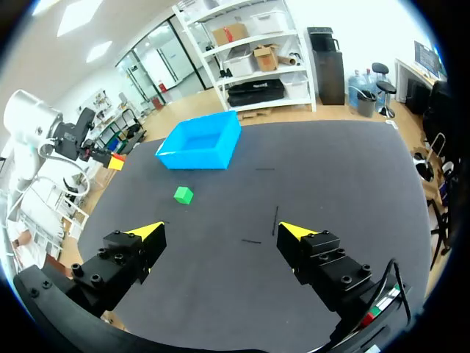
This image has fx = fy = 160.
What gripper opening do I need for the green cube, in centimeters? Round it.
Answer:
About 5 cm
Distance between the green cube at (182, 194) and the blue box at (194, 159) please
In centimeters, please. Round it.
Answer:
About 10 cm
